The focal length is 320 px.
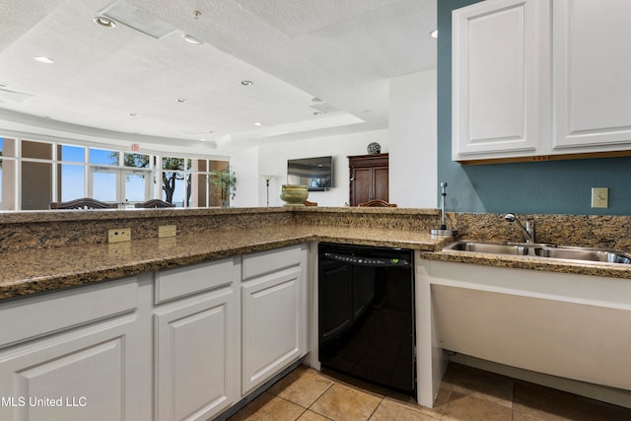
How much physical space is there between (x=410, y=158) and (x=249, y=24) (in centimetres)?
228

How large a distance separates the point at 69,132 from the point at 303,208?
270 inches

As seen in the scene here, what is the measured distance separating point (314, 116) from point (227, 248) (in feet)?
17.5

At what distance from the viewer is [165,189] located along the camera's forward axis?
9.52 metres

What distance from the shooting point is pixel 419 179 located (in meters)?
3.77

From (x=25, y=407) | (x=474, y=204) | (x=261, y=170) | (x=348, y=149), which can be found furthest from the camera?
(x=261, y=170)

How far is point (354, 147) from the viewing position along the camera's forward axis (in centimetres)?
688

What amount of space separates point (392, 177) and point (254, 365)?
9.50ft

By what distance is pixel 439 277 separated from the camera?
1.61 meters

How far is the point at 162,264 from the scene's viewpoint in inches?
45.9

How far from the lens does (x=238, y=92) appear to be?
482 cm

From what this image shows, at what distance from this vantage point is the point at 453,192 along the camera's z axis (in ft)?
7.03

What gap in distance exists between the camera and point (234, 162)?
382 inches

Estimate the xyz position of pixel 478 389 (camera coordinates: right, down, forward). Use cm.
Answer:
(95, 104, 184)

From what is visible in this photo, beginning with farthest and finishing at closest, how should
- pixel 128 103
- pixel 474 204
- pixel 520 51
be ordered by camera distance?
pixel 128 103
pixel 474 204
pixel 520 51

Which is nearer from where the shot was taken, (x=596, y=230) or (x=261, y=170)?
(x=596, y=230)

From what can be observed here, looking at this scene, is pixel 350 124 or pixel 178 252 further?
pixel 350 124

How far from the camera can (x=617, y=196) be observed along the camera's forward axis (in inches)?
66.9

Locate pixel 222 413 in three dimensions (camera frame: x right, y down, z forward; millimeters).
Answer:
(-447, 975, 1520)

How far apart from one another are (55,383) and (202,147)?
8807mm

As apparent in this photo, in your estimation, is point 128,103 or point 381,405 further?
point 128,103

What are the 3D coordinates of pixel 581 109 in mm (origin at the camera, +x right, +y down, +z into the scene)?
(1292, -489, 1539)

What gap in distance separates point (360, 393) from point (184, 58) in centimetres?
380
